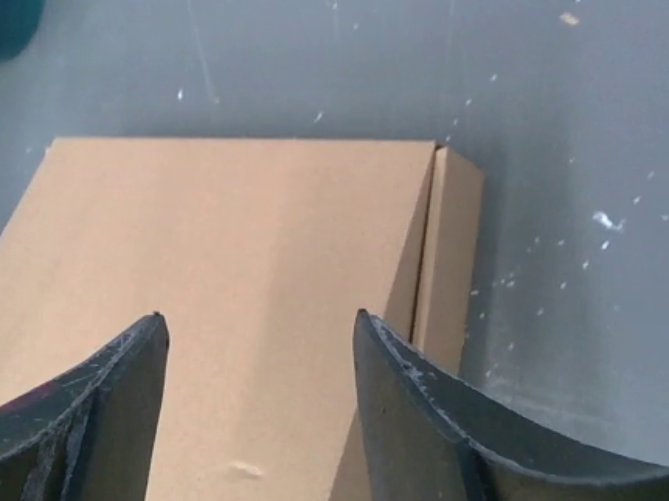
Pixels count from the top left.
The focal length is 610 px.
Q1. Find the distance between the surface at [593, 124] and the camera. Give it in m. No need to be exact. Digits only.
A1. 0.28

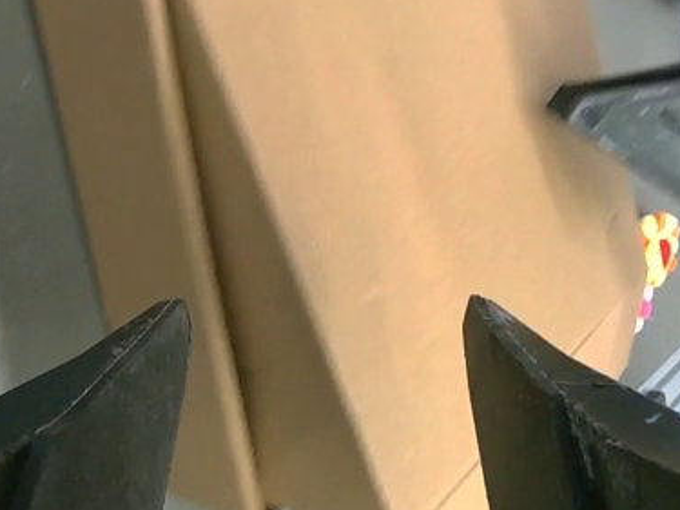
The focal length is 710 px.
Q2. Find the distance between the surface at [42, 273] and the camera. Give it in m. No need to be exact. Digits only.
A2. 0.22

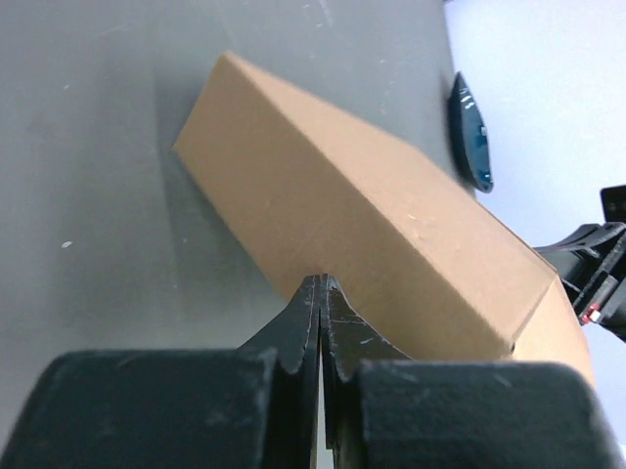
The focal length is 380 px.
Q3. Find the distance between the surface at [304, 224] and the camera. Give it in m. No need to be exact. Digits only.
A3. 0.16

